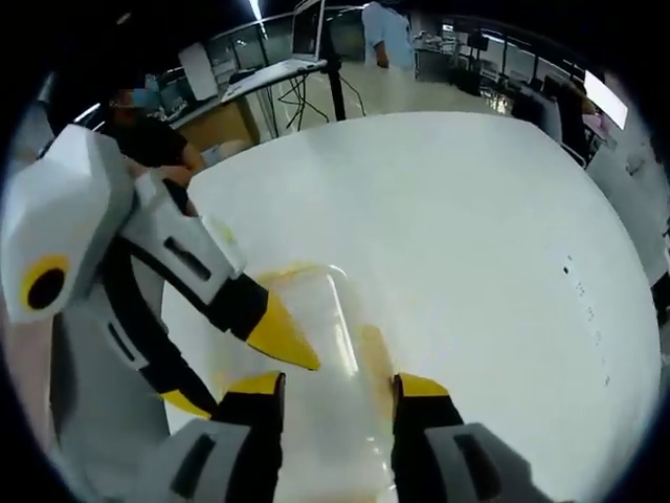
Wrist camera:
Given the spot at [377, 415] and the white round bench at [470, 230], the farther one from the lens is the white round bench at [470, 230].
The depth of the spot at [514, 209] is 25.3 cm.
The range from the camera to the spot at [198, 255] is 7.9 cm.
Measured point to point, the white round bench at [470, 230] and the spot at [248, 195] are 33.6 cm apart.
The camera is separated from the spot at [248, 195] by 33.0 cm.
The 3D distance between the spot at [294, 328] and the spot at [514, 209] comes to 35.7 cm.
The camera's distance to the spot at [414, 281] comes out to 22.1 cm.
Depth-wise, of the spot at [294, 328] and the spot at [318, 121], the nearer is the spot at [294, 328].
